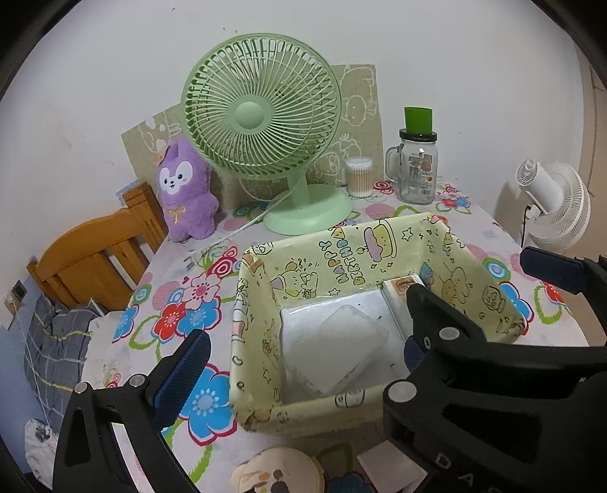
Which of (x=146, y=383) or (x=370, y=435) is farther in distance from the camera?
(x=370, y=435)

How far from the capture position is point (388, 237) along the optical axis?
0.220 metres

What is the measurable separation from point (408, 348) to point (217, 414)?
0.658ft

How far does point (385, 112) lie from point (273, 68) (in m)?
0.327

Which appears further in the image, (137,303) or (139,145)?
(139,145)

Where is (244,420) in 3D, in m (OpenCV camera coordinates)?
(-0.031, 0.080, 0.099)

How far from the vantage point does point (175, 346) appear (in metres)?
0.259

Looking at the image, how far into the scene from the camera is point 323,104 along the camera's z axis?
23.2 cm

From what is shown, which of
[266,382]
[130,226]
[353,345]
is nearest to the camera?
[266,382]

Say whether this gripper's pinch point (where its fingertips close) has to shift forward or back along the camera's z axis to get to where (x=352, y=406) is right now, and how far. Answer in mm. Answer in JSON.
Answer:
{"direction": "back", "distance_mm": 32}

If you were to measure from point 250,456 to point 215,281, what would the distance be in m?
0.255

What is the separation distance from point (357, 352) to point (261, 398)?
0.289 ft

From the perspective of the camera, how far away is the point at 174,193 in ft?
1.303

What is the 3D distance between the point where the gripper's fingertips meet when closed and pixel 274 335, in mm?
94

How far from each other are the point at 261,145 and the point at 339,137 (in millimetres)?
262

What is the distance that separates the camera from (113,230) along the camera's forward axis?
1.581 ft

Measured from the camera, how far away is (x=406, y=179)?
15.21 inches

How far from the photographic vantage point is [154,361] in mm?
244

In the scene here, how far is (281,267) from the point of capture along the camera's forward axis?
22.6 cm

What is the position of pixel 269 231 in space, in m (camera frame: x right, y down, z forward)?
(-0.066, -0.063, 0.423)

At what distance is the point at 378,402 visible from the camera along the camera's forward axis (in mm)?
98

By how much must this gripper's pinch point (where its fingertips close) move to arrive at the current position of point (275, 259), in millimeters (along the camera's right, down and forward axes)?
(-28, -40, 89)

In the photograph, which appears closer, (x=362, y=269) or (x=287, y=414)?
(x=287, y=414)

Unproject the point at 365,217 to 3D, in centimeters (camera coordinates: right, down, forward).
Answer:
(10.5, -8.4, 39.7)

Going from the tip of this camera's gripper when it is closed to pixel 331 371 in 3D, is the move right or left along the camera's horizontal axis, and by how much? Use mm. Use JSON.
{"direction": "right", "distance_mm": 21}

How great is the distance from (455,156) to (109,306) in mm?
1276

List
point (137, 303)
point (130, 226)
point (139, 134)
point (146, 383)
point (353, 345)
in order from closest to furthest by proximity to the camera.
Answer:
point (146, 383), point (353, 345), point (137, 303), point (139, 134), point (130, 226)
